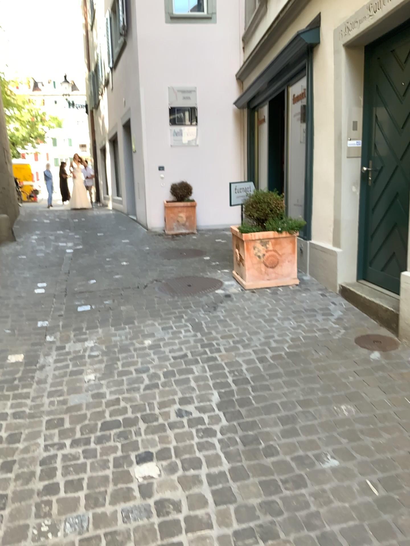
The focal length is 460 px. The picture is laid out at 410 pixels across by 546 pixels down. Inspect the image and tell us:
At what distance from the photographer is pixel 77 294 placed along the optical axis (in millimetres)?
4656

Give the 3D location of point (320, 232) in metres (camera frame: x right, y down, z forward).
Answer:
(1.14, -0.39, 4.57)

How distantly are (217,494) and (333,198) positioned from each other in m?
3.00

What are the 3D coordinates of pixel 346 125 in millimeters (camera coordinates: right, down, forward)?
(1205, -1254, 3953)

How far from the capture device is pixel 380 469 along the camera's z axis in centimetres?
201

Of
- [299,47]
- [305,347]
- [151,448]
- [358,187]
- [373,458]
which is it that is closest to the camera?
[373,458]

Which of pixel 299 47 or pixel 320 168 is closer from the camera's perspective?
pixel 320 168

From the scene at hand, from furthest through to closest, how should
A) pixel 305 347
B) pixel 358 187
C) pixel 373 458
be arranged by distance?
pixel 358 187, pixel 305 347, pixel 373 458

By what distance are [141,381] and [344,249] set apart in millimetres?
2274

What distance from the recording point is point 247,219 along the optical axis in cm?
461

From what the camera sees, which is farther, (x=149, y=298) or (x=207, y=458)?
(x=149, y=298)

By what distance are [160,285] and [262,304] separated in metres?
1.24

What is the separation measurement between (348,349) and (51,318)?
2478 millimetres

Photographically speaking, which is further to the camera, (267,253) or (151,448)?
(267,253)

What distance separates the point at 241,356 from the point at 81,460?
1.29 meters

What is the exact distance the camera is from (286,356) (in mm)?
3053

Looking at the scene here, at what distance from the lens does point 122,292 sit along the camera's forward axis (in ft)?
15.3

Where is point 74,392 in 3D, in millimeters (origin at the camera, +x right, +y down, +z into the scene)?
(-779, 720, 2729)

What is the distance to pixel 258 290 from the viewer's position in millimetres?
4492

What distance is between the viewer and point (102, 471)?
2.07 m

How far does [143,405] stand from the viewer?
8.40 feet

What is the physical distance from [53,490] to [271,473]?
943 mm

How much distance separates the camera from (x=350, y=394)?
257 centimetres
